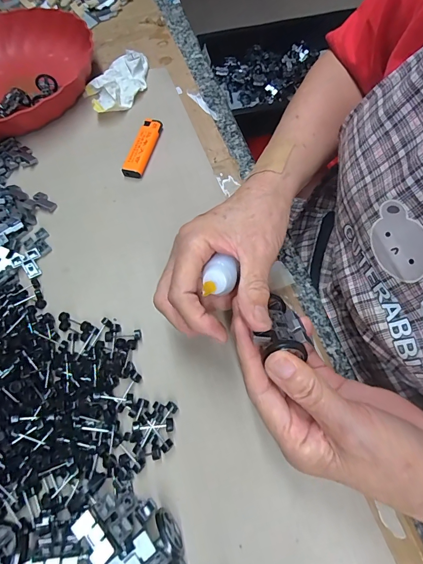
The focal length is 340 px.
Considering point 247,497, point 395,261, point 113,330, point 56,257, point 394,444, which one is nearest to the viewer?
point 394,444

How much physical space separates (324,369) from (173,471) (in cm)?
13.1

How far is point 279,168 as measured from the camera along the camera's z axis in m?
0.257

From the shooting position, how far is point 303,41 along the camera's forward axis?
75.0 centimetres

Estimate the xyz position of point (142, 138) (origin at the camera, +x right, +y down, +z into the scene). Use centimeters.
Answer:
(-8.2, -17.2, 37.4)

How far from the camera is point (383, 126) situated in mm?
215

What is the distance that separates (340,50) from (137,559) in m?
0.426

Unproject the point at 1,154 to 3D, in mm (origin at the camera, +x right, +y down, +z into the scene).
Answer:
(-257, -157, 385)

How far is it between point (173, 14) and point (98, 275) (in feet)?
1.592

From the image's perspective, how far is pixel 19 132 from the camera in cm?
38.6

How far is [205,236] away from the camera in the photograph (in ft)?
0.749

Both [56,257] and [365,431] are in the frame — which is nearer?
[365,431]

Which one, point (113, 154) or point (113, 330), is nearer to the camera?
point (113, 330)

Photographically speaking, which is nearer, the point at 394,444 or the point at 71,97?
the point at 394,444

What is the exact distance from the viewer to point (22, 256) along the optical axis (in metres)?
0.334

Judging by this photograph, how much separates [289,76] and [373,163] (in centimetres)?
61.4

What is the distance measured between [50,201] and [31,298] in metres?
0.117

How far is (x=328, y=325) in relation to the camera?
0.986 feet

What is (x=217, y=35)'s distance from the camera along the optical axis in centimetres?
71.0

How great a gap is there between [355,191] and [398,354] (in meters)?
0.111

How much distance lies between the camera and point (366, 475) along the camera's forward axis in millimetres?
202

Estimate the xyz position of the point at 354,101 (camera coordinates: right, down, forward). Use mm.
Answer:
(132, -168, 292)

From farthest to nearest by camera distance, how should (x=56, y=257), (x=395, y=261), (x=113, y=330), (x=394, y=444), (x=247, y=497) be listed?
1. (x=56, y=257)
2. (x=113, y=330)
3. (x=247, y=497)
4. (x=395, y=261)
5. (x=394, y=444)
